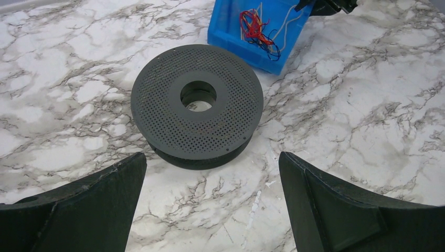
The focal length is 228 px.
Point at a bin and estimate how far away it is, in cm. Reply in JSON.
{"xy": [225, 31], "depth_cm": 43.3}
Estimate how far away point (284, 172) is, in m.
0.137
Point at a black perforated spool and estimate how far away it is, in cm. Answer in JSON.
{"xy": [157, 105], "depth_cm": 33.3}
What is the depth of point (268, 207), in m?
0.351
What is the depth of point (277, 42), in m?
0.434
